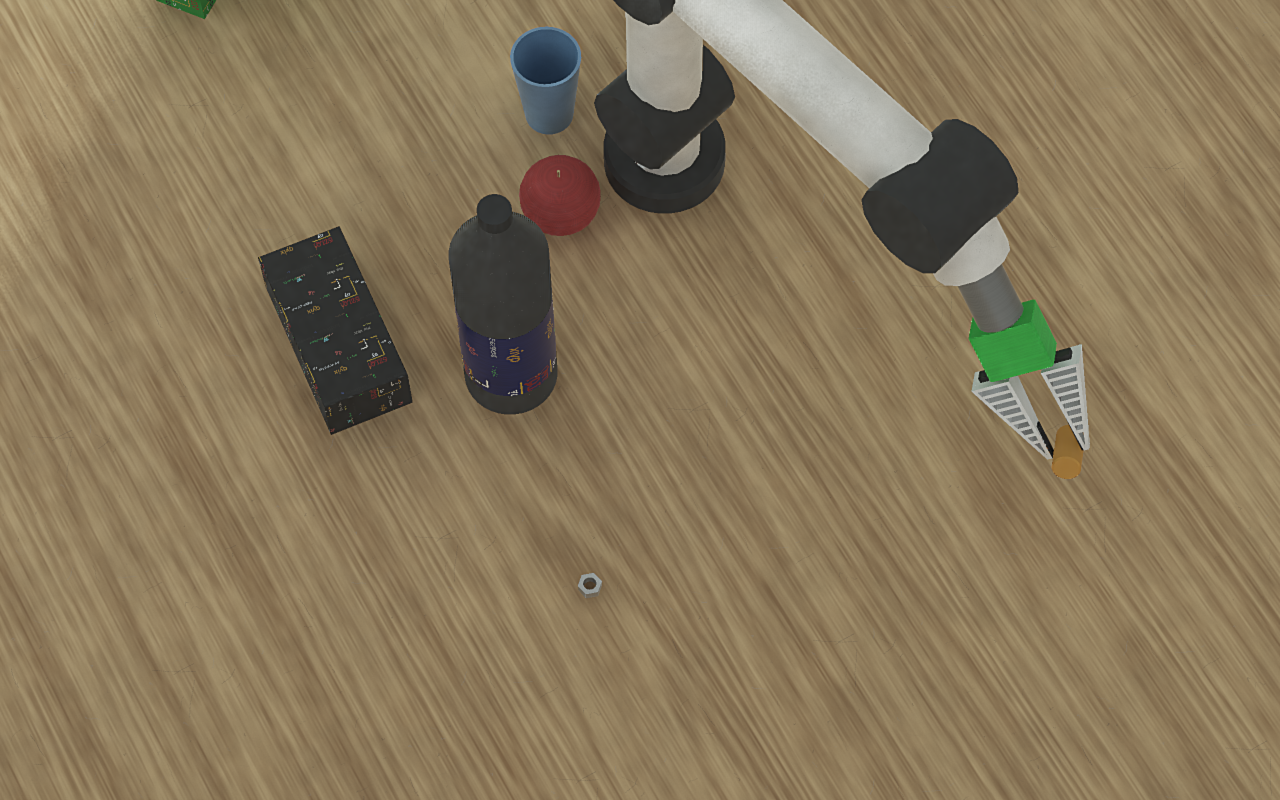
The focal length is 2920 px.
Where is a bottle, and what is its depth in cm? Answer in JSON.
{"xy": [504, 308], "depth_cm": 254.3}
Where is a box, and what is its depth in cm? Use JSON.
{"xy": [335, 330], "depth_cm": 270.7}
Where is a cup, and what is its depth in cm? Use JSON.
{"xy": [547, 77], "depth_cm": 286.2}
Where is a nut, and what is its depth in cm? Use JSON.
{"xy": [589, 579], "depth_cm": 265.6}
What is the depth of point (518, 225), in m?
2.50
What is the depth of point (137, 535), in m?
2.68
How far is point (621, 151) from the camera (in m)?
2.82
